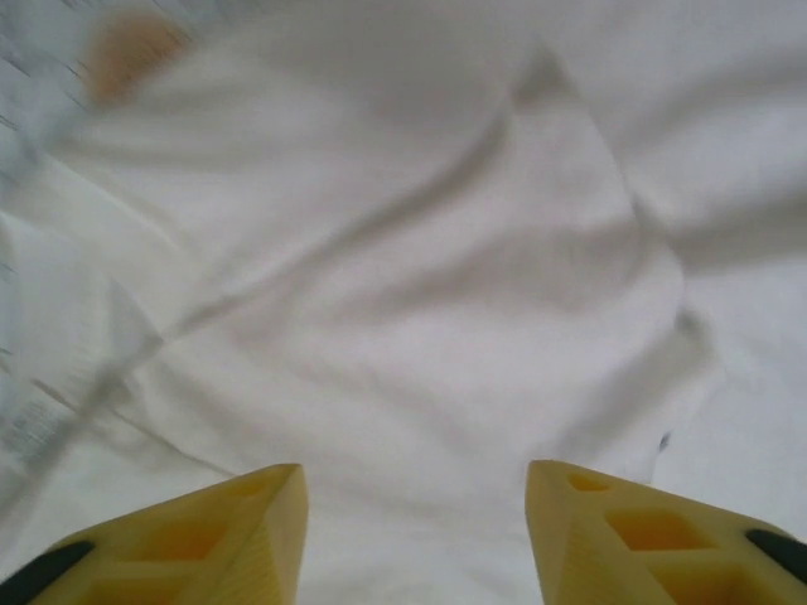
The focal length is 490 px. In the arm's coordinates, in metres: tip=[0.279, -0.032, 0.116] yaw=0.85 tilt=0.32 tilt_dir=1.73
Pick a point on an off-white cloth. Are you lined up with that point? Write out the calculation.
Off-white cloth: pixel (362, 208)
Where the gripper would land: (359, 340)
Gap right in the image ≈ 0.003 m
Gap up in the image ≈ 0.050 m
Image right, in the arm's axes = (cos(yaw), sin(yaw)) = (cos(0.85), sin(0.85)) = (0.660, 0.751)
Image up, in the arm's axes = (-sin(yaw), cos(yaw)) = (-0.751, 0.660)
Move = gap right × image right + gap up × image up = 0.003 × (0.660, 0.751) + 0.050 × (-0.751, 0.660) = (-0.036, 0.035) m
Target = tip + move = (0.279, -0.032) + (-0.036, 0.035) = (0.243, 0.003) m
Length of the move = √((-0.036)² + 0.035²) = 0.050 m
Lined up (within 0.02 m)? 0.050 ≥ 0.02, so no
